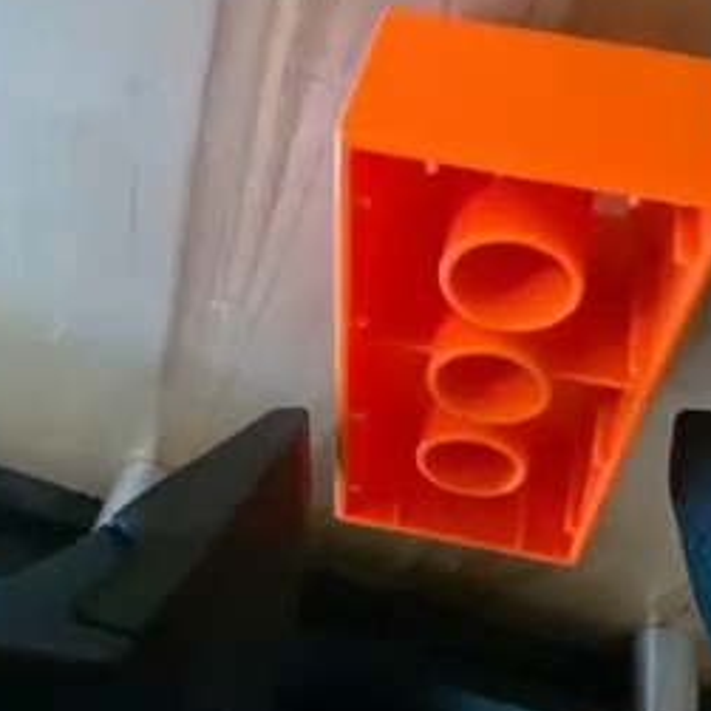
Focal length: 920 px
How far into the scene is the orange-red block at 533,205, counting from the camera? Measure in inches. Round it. That's 3 inches.
